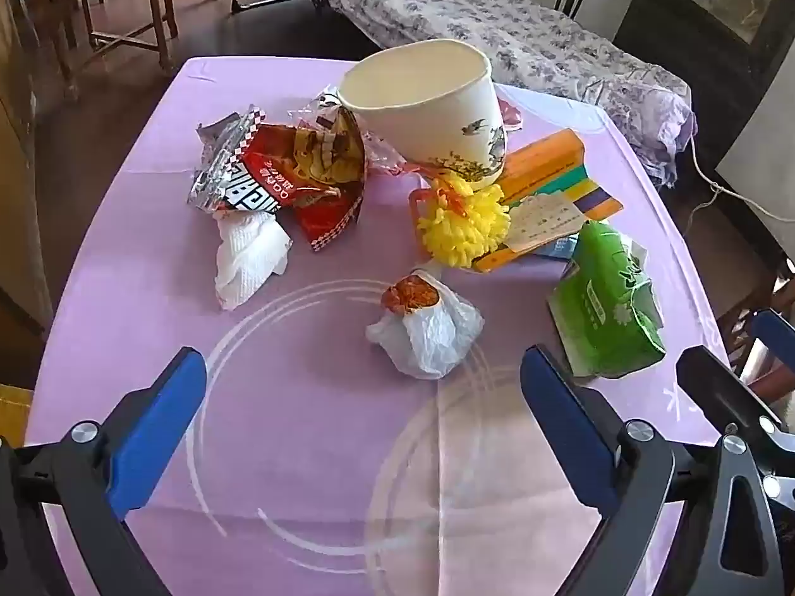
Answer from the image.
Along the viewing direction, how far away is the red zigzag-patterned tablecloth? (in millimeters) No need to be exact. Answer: The camera can't see the red zigzag-patterned tablecloth from here.
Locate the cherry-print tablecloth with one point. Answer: I can't answer that: there isn't a cherry-print tablecloth in the photo.
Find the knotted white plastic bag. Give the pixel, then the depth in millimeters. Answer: (427, 328), 170 mm
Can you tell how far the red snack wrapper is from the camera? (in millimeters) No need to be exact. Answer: 197 mm
